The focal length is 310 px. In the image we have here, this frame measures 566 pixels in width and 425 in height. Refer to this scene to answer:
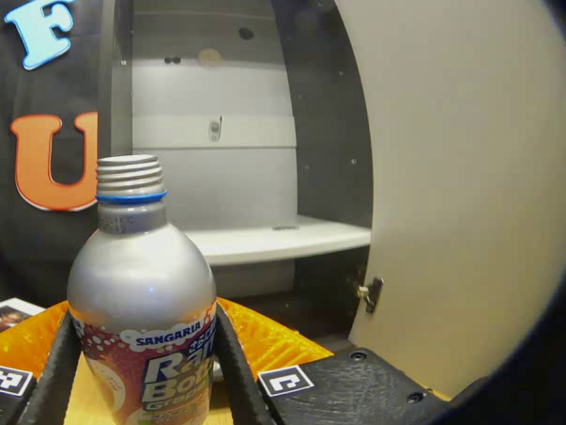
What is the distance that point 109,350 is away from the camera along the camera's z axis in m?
0.086

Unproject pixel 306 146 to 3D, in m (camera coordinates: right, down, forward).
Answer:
(0.055, -0.153, 0.625)

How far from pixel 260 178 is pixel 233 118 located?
0.154m

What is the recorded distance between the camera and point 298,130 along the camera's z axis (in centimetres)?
64.5

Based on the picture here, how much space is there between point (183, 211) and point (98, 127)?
352mm

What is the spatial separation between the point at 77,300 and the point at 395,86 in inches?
16.34

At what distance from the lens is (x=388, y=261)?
40.7cm

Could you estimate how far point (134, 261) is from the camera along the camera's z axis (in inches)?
3.55

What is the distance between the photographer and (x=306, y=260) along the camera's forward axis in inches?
25.13

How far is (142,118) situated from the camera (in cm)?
51.9

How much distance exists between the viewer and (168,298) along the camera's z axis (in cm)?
9.1

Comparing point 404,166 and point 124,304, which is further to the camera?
point 404,166

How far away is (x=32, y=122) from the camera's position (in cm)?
55.4

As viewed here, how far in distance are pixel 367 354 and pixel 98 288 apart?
9.7 centimetres

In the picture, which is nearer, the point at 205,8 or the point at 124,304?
the point at 124,304

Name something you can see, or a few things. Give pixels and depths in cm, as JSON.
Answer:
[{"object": "bottle", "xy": [144, 316], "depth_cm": 8.5}, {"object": "cabinet", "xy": [233, 110], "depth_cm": 60.1}]

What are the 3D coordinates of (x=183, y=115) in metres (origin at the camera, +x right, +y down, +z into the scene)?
(-0.195, -0.225, 0.556)

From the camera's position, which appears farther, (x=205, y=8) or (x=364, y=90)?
(x=205, y=8)
